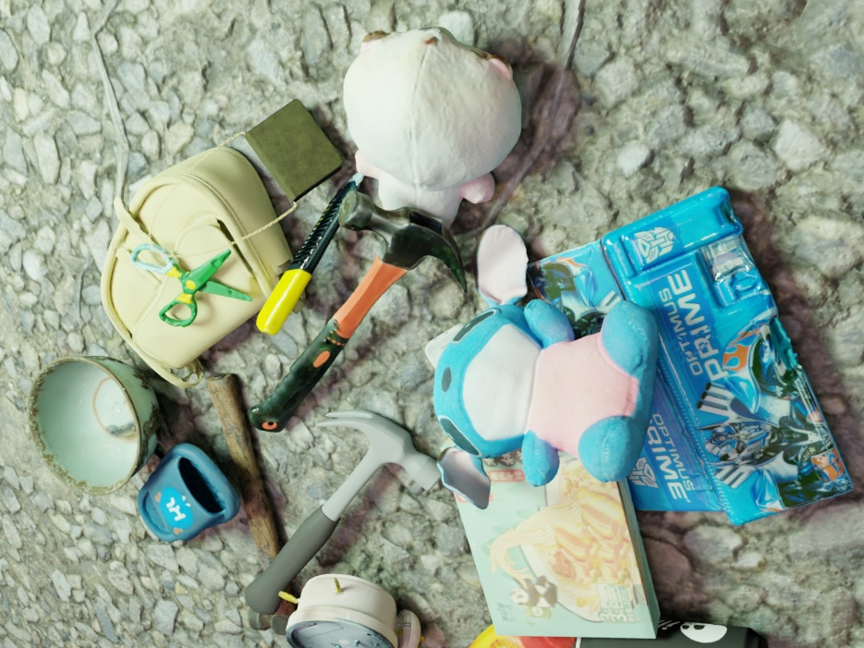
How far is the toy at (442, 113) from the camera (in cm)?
66.6
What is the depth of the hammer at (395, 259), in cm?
78.8
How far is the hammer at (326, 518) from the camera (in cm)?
89.6
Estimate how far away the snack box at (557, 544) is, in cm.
73.6
